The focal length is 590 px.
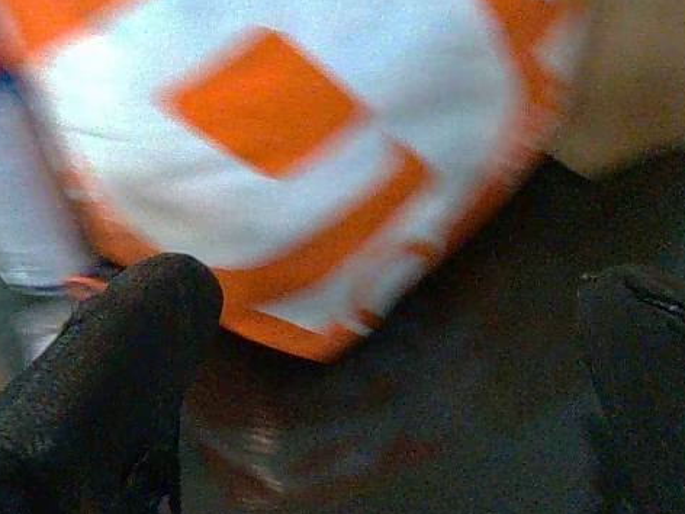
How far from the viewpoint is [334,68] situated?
0.719 ft

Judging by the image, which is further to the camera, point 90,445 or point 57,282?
point 57,282

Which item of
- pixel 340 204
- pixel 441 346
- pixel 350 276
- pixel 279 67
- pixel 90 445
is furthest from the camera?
pixel 441 346

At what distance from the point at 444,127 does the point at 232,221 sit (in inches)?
4.10

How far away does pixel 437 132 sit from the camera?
0.27 m

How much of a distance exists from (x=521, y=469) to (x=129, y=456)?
26.3 centimetres

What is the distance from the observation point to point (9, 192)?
1.060ft

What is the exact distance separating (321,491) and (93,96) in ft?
0.68

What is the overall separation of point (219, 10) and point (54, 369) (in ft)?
0.53

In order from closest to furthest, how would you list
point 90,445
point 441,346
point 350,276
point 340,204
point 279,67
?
point 90,445
point 279,67
point 340,204
point 350,276
point 441,346

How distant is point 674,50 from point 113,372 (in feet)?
1.29

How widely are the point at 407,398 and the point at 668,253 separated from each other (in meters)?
0.20

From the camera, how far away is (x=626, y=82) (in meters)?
0.38

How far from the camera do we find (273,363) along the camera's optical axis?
33.8 centimetres

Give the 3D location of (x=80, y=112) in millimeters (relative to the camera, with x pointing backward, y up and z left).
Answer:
(-241, 60, 108)

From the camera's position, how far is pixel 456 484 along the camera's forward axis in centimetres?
29.1

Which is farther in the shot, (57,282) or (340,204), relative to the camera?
(57,282)

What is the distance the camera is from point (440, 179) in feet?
0.94

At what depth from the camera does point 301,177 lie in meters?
0.24

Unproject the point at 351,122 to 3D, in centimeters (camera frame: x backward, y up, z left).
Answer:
(-23.6, 5.4, -0.4)

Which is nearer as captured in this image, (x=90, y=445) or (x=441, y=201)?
(x=90, y=445)

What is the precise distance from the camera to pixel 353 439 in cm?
30.9

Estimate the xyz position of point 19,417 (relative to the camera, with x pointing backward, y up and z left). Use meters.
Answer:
(-0.059, -0.016, 0.033)
